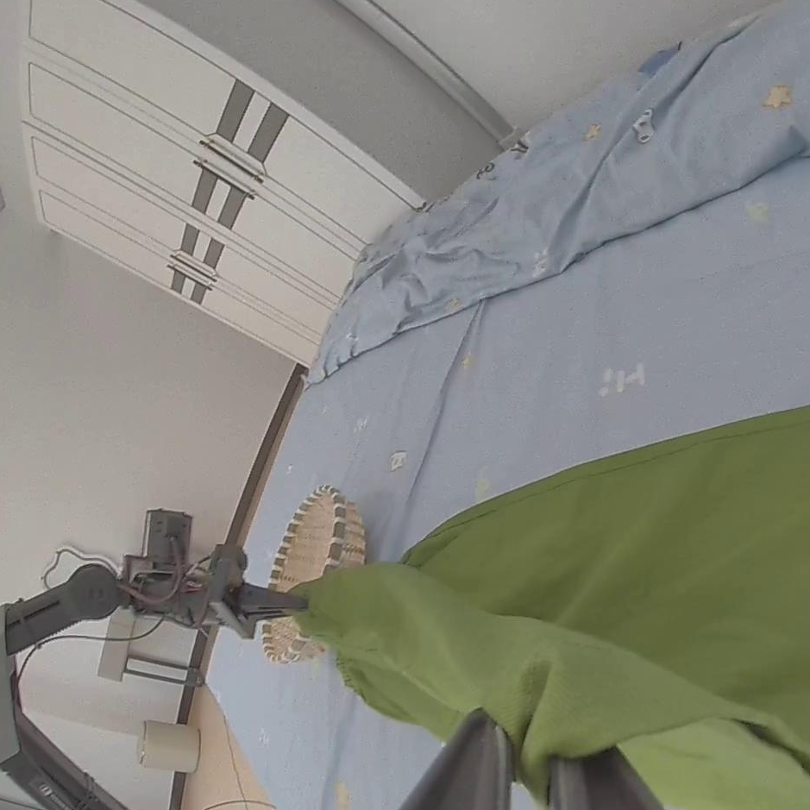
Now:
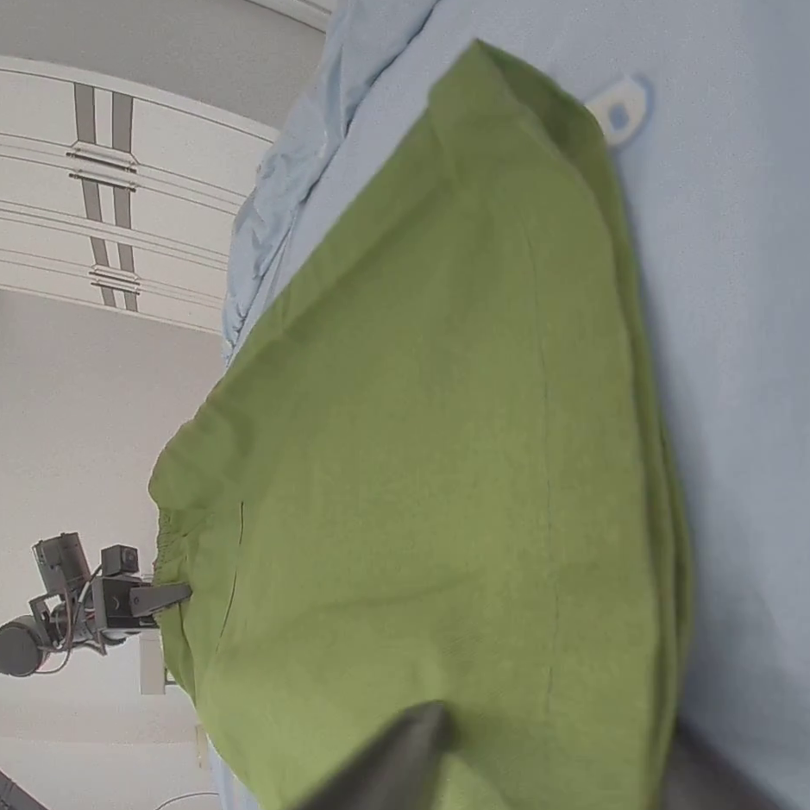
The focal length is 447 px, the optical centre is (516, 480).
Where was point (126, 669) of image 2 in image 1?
[92, 649]
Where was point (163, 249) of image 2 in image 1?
[255, 259]
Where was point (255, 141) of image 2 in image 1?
[391, 196]
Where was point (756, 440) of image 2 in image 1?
out of view
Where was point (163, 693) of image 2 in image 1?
[119, 680]
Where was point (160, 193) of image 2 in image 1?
[275, 208]
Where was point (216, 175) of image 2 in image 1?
[338, 212]
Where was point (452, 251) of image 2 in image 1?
[773, 470]
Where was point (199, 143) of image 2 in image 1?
[336, 180]
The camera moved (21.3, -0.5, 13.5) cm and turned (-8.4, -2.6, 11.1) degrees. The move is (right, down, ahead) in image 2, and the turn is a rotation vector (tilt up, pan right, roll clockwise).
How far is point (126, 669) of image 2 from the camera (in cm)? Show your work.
Same point in image 1: (92, 649)
Lens distortion: too large to triangulate
Estimated depth ≈ 235.9 cm
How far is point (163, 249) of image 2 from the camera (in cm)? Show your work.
Same point in image 1: (255, 259)
Lens distortion: too large to triangulate
Estimated depth ≈ 134.3 cm
